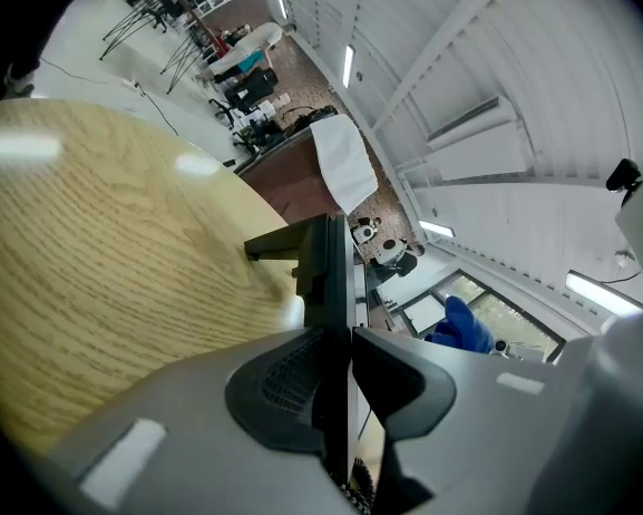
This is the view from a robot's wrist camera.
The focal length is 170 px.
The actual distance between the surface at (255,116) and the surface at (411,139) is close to 3.02 m.
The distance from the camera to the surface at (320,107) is 3.40 m.
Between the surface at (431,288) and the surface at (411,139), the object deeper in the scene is the surface at (431,288).
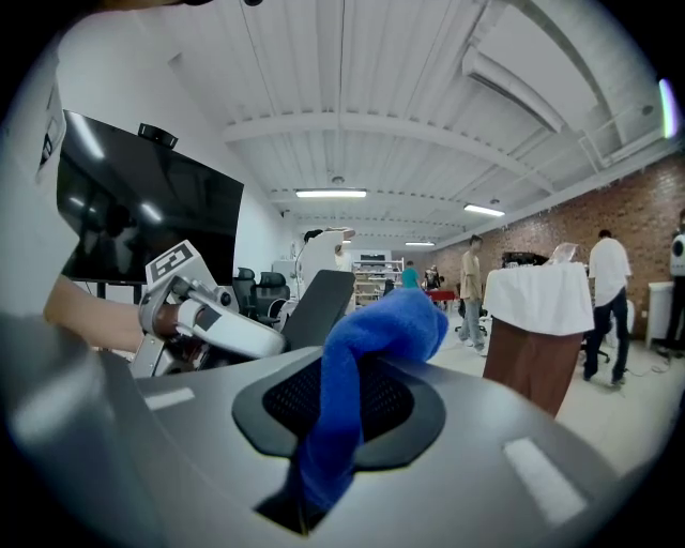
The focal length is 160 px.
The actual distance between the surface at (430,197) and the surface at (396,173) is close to 1.26 m.
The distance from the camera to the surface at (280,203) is 3.65 m.
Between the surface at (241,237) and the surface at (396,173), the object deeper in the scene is the surface at (396,173).
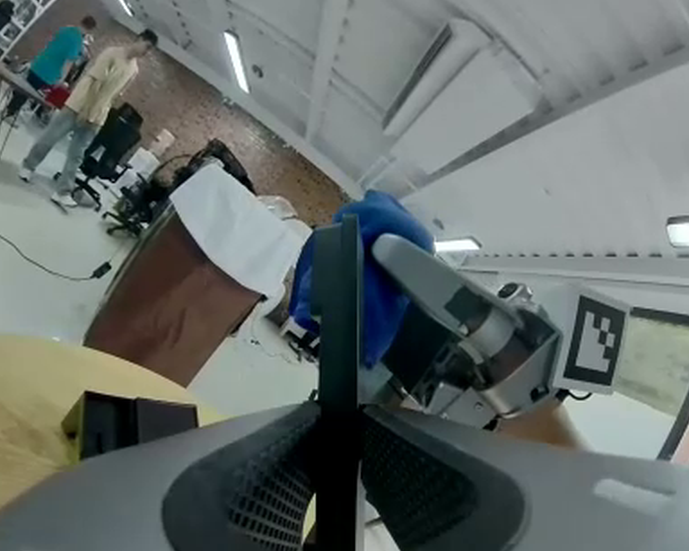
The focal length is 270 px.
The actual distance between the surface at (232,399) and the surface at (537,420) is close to 2.24 m.
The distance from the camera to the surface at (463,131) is 1.95 m.
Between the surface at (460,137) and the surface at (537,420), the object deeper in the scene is the surface at (460,137).
